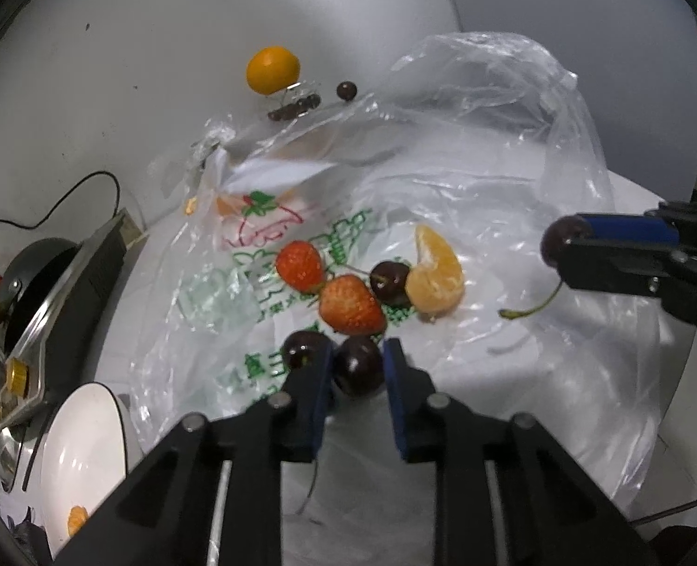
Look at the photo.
proximity winner the surface at (321, 144) vs the surface at (342, 486) - The surface at (342, 486)
est. distance the surface at (139, 257) to the surface at (215, 380) - 381 millimeters
the surface at (279, 122) depth estimate - 427 millimeters
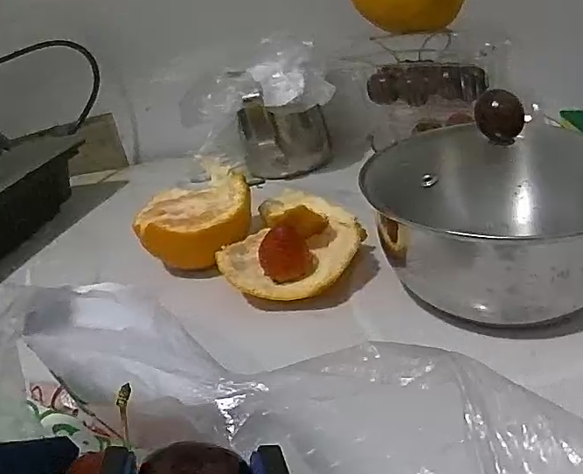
proximity winner the surface at (257, 359) vs the surface at (41, 173) - The surface at (257, 359)
est. distance the surface at (289, 22) to the surface at (41, 173) - 303 millimeters
the surface at (382, 255) depth estimate - 362 millimeters
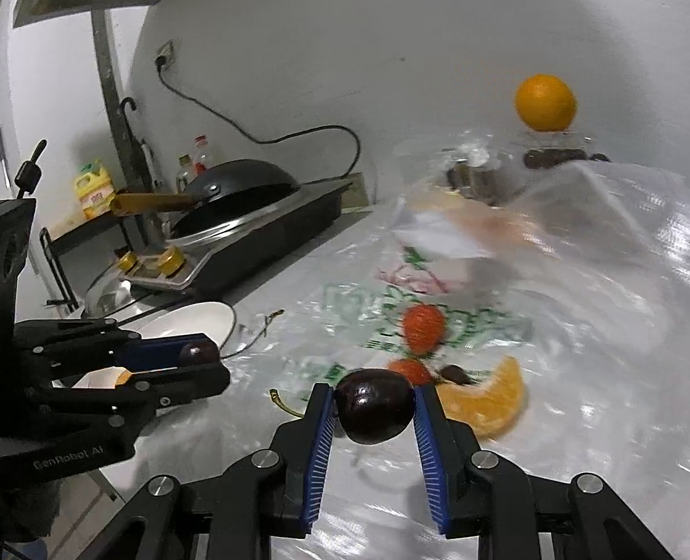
proximity winner the surface at (406, 100) vs the surface at (654, 141) - The surface at (654, 141)
est. distance the surface at (123, 124) to the surface at (276, 31) - 728 millimeters
the surface at (216, 18) depth estimate - 719 millimeters
